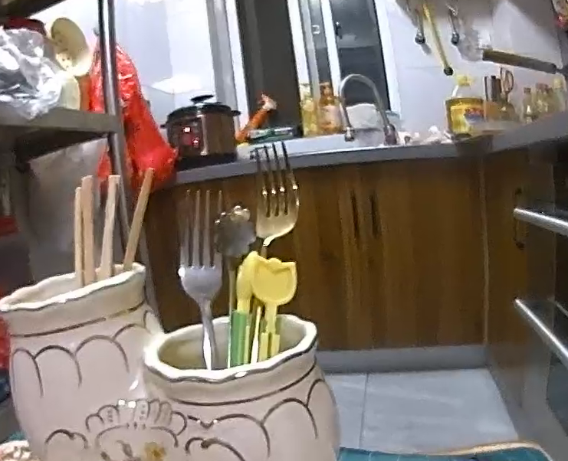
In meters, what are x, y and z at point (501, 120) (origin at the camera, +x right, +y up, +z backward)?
(0.861, 0.481, -1.737)

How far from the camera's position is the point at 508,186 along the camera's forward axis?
3.763 feet

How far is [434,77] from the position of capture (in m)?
1.971

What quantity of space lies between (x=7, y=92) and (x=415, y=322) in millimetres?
1399

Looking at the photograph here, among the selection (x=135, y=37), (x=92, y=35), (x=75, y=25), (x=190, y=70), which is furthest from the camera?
(x=190, y=70)

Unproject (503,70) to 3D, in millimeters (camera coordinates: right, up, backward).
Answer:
(874, 697, -1718)

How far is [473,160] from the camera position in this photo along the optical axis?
4.805 ft

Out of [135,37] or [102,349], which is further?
[135,37]

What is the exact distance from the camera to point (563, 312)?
0.766 metres

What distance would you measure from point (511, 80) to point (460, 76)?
0.273 meters

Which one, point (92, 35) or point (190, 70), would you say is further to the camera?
point (190, 70)

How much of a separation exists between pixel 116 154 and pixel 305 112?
138.2cm

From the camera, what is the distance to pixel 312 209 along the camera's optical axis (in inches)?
62.69

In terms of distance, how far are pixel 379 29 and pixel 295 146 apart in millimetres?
743

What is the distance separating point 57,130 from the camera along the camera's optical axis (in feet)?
2.543

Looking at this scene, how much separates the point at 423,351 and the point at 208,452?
152.6 cm

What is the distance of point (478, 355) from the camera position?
5.009 feet

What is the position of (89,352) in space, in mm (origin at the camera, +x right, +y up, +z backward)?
(-88, -52, -194)

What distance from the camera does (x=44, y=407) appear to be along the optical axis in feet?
0.616

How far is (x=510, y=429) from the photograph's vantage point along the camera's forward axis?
43.75 inches

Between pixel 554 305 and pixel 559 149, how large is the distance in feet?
1.010

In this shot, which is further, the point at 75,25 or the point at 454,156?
the point at 454,156

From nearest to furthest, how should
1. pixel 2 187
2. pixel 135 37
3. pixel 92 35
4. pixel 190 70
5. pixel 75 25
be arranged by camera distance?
pixel 2 187
pixel 75 25
pixel 92 35
pixel 135 37
pixel 190 70
